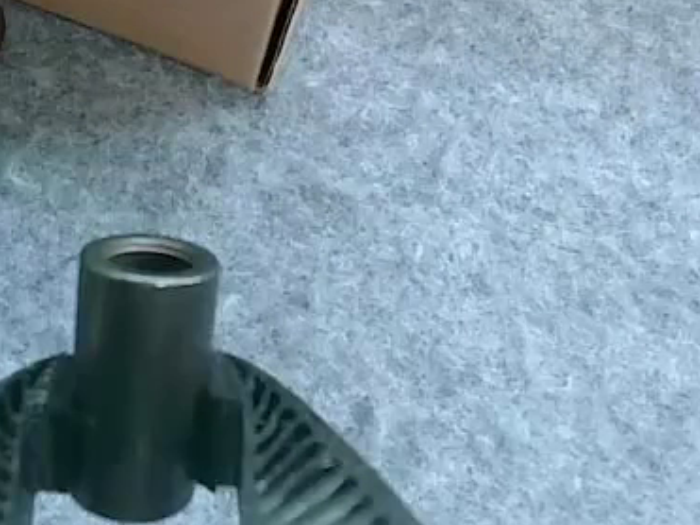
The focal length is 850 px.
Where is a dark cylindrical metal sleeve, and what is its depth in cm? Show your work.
Position in the image: (150, 289)
Edge pixels: (141, 520), (148, 237)
Apparent size = sqrt((148 - 141)**2 + (520 - 237)**2) = 283 px
Real size ~ 3.8 cm
Distance = focal length * real size / apparent size = 850 * 3.8 / 283 = 11.4 cm
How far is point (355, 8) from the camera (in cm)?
23.9
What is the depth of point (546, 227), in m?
0.219
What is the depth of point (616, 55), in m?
0.240
